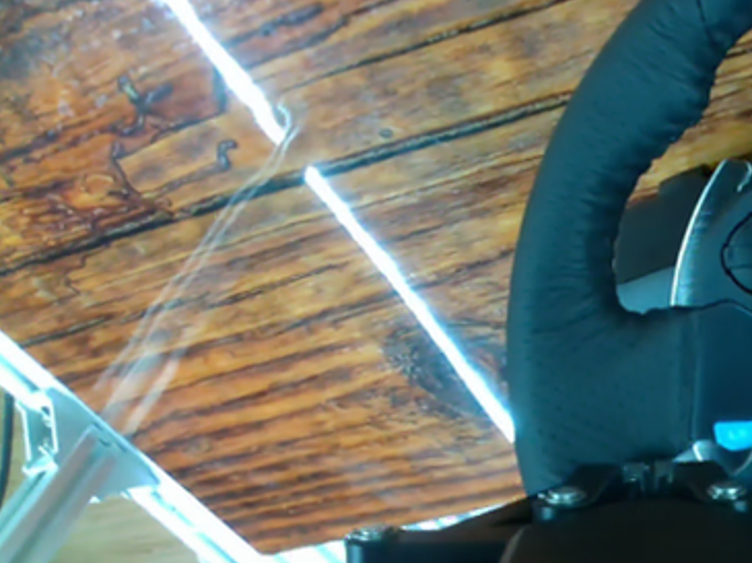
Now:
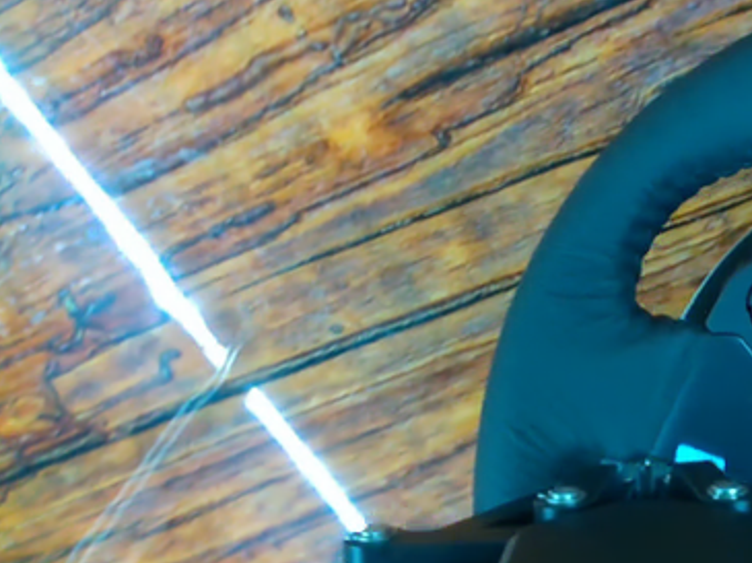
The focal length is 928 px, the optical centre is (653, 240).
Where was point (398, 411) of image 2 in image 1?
[446, 215]
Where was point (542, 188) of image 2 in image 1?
[591, 8]
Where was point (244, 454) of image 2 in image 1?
[302, 242]
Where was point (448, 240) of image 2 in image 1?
[494, 55]
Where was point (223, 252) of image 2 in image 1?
[274, 50]
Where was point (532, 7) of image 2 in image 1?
out of view
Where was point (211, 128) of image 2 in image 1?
out of view
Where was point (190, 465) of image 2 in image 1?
[251, 247]
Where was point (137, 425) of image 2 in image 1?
[199, 208]
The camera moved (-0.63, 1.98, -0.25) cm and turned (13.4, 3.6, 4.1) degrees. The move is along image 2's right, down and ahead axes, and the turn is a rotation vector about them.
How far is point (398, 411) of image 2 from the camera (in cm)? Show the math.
Match in image 1: (446, 215)
Lens distortion: small
Corrected for the turn = (446, 215) rotated by (-13.4, -3.6, -4.1) degrees = (385, 454)
Shift in y = 454 - 411 = 43 px
Pixels from centre = 454 - 240 = 214 px
Depth = (focal length · move down - pixels from centre · move ahead) / shift = (928 · 1.98 - 214 · (-0.25)) / 43 = (1837.44 - (-53.5)) / 43 = 1890.94 / 43 = 44.0 cm
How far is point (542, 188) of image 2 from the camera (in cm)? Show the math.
Match in image 1: (591, 8)
Lens distortion: small
Corrected for the turn = (591, 8) rotated by (-13.4, -3.6, -4.1) degrees = (526, 236)
Shift in y = 236 - 188 = 48 px
Pixels from centre = 236 - 240 = -4 px
Depth = (focal length · move down - pixels from centre · move ahead) / shift = (928 · 1.98 - (-4) · (-0.25)) / 48 = (1837.44 - 1) / 48 = 1836.44 / 48 = 38.3 cm
